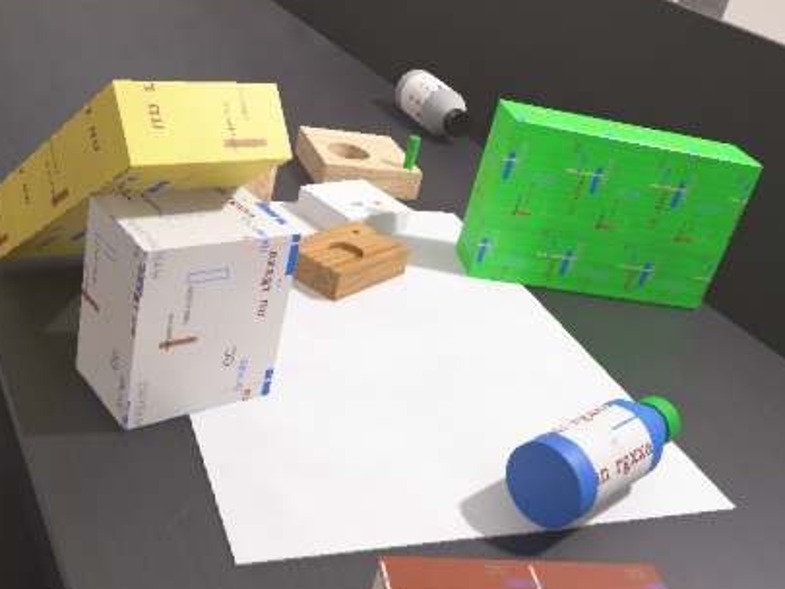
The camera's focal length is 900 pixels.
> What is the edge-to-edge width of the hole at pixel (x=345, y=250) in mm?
27
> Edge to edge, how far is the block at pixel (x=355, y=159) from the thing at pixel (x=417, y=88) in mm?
114
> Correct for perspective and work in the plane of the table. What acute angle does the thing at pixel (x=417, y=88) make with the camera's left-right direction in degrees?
64
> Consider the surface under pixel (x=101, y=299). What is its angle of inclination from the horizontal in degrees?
90
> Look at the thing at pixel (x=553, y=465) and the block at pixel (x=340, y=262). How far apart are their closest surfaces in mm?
194
